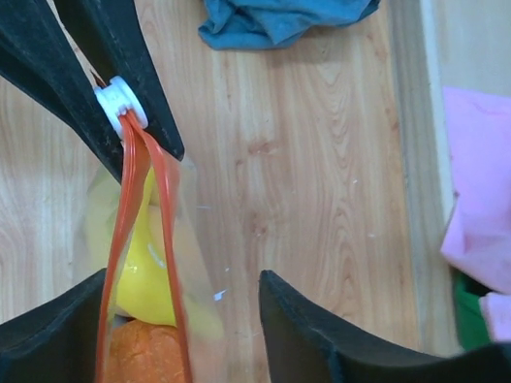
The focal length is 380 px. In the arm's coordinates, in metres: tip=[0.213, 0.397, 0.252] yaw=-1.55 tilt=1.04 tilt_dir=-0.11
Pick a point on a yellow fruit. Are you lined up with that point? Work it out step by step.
Yellow fruit: at (143, 281)
Spot straight below the gripper: (145, 285)
Error right in the image ≈ -0.014 m
Error up in the image ≈ -0.001 m
Image right, in the arm's axes = (cos(yaw), sin(yaw)) = (cos(-1.55), sin(-1.55)) = (0.021, -1.000)
Image up, in the arm's axes = (-sin(yaw), cos(yaw)) = (1.000, 0.021)
Move = error right * image right + error up * image up = -0.014 * (0.021, -1.000) + (-0.001) * (1.000, 0.021) = (-0.001, 0.014) m
New position = tip + move = (0.213, 0.397) + (-0.001, 0.014) = (0.212, 0.411) m
Distance to move = sqrt((-0.001)^2 + 0.014^2) = 0.014 m
Lined up (within 0.02 m)? 0.014 < 0.02, so yes
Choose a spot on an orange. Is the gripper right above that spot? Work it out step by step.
Orange: at (143, 378)
Spot straight below the gripper: (145, 285)
Error right in the image ≈ -0.011 m
Error up in the image ≈ -0.053 m
Image right, in the arm's axes = (cos(yaw), sin(yaw)) = (cos(-1.55), sin(-1.55)) = (0.021, -1.000)
Image up, in the arm's axes = (-sin(yaw), cos(yaw)) = (1.000, 0.021)
Move = error right * image right + error up * image up = -0.011 * (0.021, -1.000) + (-0.053) * (1.000, 0.021) = (-0.053, 0.010) m
New position = tip + move = (0.213, 0.397) + (-0.053, 0.010) = (0.160, 0.407) m
Distance to move = sqrt((-0.053)^2 + 0.010^2) = 0.054 m
Lined up (within 0.02 m)? 0.054 >= 0.02, so no
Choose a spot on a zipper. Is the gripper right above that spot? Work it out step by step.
Zipper: at (133, 136)
Spot straight below the gripper: (145, 285)
Error right in the image ≈ -0.023 m
Error up in the image ≈ 0.038 m
Image right, in the arm's axes = (cos(yaw), sin(yaw)) = (cos(-1.55), sin(-1.55)) = (0.021, -1.000)
Image up, in the arm's axes = (-sin(yaw), cos(yaw)) = (1.000, 0.021)
Move = error right * image right + error up * image up = -0.023 * (0.021, -1.000) + 0.038 * (1.000, 0.021) = (0.038, 0.024) m
New position = tip + move = (0.213, 0.397) + (0.038, 0.024) = (0.251, 0.421) m
Distance to move = sqrt(0.038^2 + 0.024^2) = 0.045 m
Lined up (within 0.02 m)? 0.045 >= 0.02, so no
